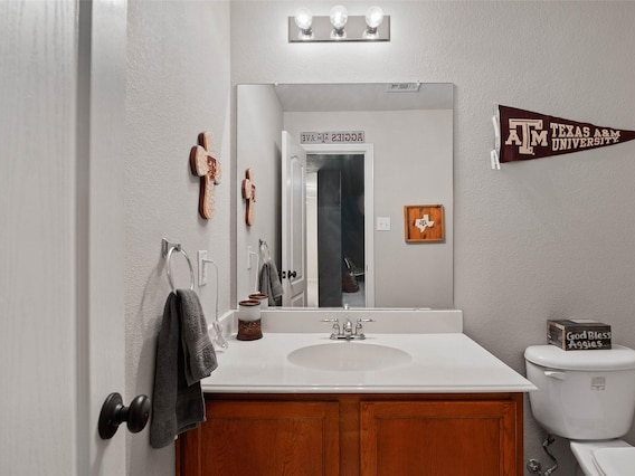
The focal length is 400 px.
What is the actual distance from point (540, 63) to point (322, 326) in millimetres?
1557

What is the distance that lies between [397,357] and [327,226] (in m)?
0.65

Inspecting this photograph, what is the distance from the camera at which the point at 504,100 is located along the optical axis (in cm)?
180

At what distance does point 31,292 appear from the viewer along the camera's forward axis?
0.43 metres

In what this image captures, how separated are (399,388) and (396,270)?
2.42ft

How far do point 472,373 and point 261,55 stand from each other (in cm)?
161

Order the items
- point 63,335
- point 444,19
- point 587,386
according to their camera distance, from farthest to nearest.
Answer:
point 444,19, point 587,386, point 63,335

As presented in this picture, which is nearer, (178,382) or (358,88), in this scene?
(178,382)

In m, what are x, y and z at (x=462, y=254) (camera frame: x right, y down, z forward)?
(0.66, 0.07, 1.81)

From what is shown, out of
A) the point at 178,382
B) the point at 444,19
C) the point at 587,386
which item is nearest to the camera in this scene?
the point at 178,382

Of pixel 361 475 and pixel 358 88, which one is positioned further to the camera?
pixel 358 88

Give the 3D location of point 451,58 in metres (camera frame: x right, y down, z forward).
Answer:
(0.62, -0.83, 1.82)

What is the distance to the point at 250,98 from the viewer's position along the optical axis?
1865mm

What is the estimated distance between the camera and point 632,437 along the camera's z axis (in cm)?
175

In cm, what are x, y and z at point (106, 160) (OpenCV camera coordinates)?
(-30, -11, 58)

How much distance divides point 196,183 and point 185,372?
0.62m

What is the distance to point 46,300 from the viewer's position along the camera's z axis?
453mm

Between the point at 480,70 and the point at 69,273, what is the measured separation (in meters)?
1.86

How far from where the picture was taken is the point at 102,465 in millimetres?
565

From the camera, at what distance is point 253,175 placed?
186 centimetres

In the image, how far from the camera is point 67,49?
493 millimetres

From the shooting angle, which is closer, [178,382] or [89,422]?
[89,422]

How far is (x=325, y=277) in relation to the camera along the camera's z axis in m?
1.84
